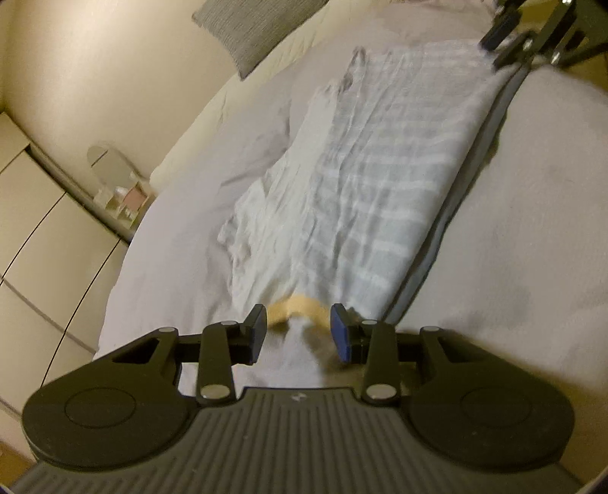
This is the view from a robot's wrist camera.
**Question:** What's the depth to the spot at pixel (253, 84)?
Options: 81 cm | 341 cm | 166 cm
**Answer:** 81 cm

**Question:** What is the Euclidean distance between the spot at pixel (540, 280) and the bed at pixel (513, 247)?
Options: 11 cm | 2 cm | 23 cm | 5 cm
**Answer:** 2 cm

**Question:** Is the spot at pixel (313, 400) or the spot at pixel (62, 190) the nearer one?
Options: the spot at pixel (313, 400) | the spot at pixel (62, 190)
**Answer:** the spot at pixel (313, 400)

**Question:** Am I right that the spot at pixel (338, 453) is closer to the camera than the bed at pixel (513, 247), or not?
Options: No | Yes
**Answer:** Yes

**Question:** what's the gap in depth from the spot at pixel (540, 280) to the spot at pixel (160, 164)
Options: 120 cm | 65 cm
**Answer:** 120 cm

